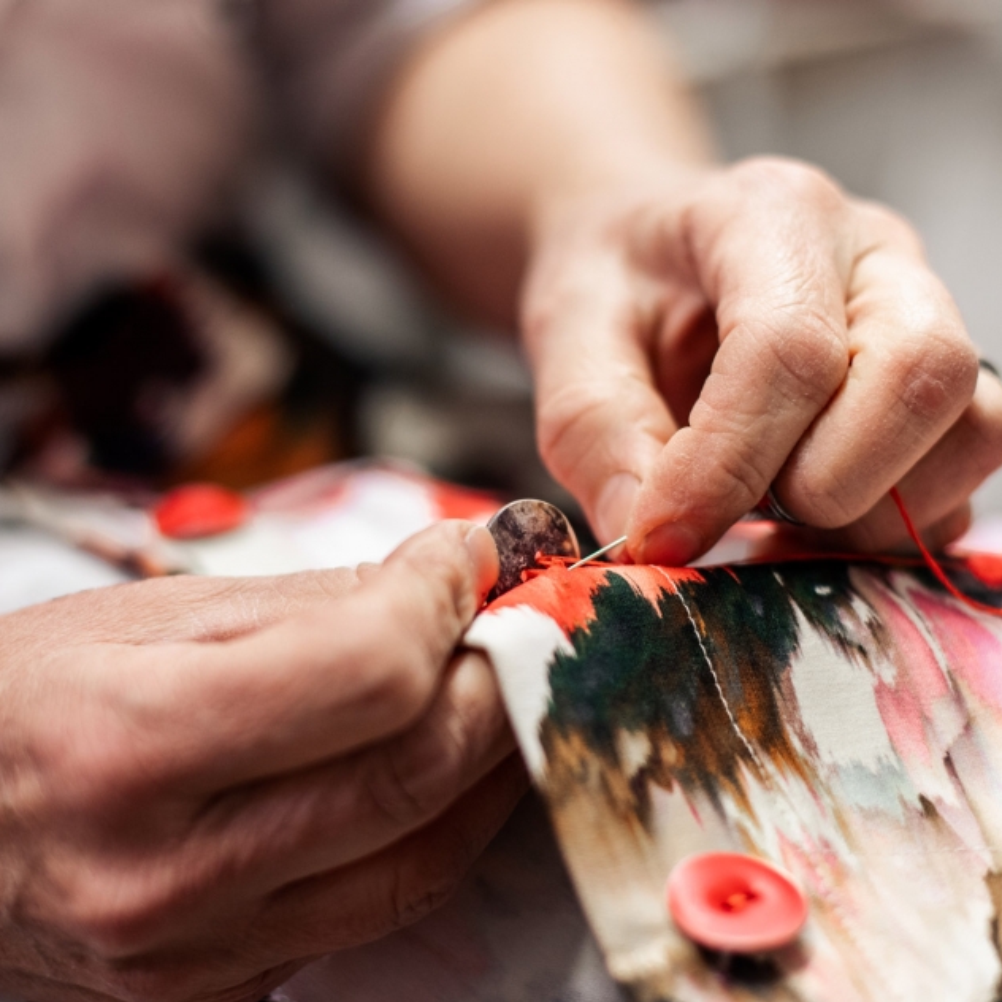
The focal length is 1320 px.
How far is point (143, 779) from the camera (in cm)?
20.3
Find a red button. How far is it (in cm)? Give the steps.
Location: (734, 902)
Edges: (668, 887), (803, 920)
Span in pixels = sqrt((803 - 668)**2 + (920 - 887)**2) = 139 px
True span ~ 2.2 cm
Depth = focal length * true span / span in pixels = 1320 * 2.2 / 139 = 20.9 cm
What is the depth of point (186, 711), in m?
0.202
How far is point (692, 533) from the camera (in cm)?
26.4
